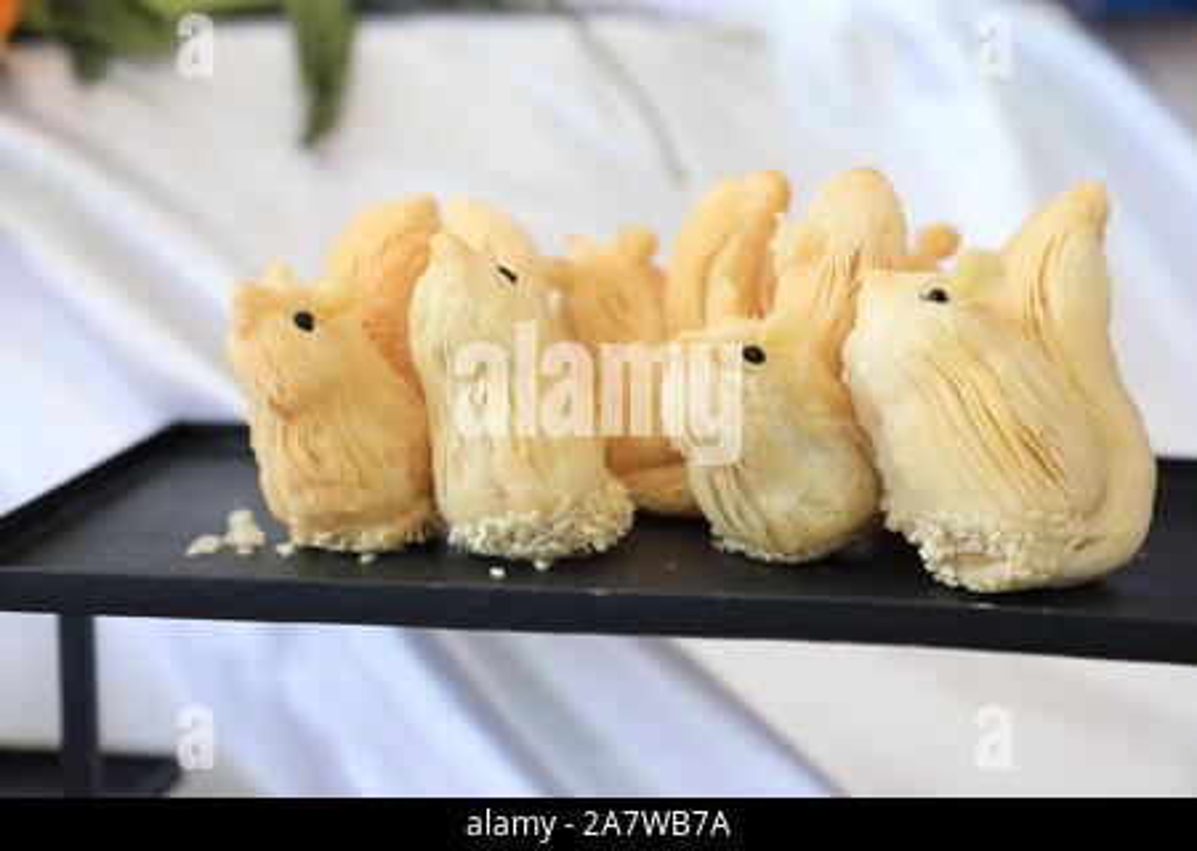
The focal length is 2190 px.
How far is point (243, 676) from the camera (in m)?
0.492
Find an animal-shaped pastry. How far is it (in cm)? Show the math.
Position in the image: (1004, 410)
Edge pixels: (988, 256), (1025, 586)
Apparent size = sqrt((1025 - 988)^2 + (586 - 256)^2) = 332 px
Real size ≈ 5.2 cm
Depth = focal length * real size / apparent size = 2190 * 5.2 / 332 = 34.3 cm
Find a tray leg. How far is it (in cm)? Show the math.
Position in the image: (78, 708)
Edge pixels: (75, 615), (83, 796)
Apparent size = sqrt((83 - 75)^2 + (796 - 615)^2) = 181 px
Real size ≈ 3.7 cm
Depth = focal length * real size / apparent size = 2190 * 3.7 / 181 = 44.8 cm
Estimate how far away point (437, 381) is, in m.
0.358
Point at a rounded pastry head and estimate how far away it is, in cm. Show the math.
Position in the image: (293, 339)
Edge pixels: (238, 378), (349, 296)
Apparent size = sqrt((349 - 238)^2 + (378 - 296)^2) = 138 px
Real size ≈ 2.2 cm
Depth = focal length * real size / apparent size = 2190 * 2.2 / 138 = 34.9 cm
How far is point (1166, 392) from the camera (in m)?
0.535
